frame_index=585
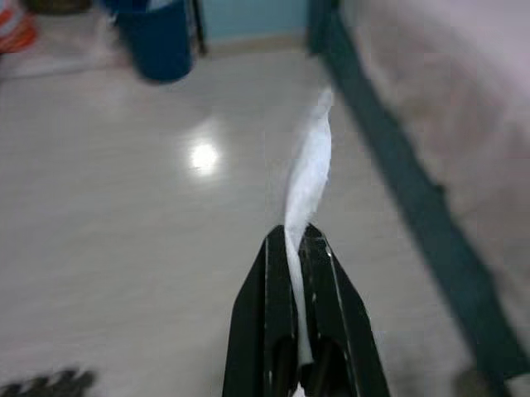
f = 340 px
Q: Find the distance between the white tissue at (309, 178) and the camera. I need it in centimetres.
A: 8.9
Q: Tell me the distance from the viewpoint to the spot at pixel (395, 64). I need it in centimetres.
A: 85.6
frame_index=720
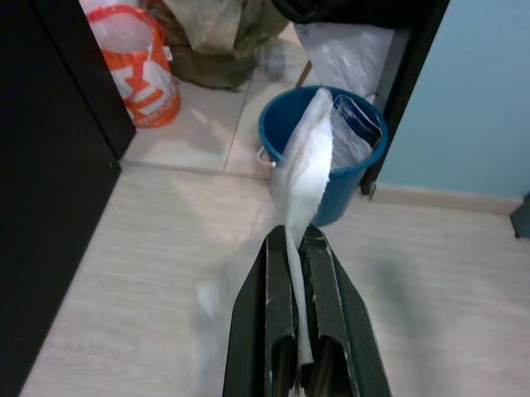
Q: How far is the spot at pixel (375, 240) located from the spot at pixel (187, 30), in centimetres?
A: 84.1
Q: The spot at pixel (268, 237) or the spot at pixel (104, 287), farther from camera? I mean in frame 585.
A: spot at pixel (104, 287)
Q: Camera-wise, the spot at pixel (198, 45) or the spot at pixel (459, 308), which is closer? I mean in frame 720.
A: spot at pixel (459, 308)
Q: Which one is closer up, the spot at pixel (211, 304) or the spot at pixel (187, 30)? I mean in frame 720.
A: spot at pixel (211, 304)
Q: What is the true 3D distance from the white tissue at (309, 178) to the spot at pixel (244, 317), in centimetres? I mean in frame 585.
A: 3.9
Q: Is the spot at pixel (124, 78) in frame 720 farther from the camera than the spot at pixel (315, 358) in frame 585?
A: Yep
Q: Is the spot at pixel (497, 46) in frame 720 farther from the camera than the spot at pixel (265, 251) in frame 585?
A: Yep
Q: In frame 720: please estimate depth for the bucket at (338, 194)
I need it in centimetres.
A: 79.3
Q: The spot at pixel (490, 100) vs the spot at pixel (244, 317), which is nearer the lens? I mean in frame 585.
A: spot at pixel (244, 317)
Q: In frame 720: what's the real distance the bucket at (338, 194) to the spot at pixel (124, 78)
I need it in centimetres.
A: 73.1
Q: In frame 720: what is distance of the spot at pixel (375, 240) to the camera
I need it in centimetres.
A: 92.8
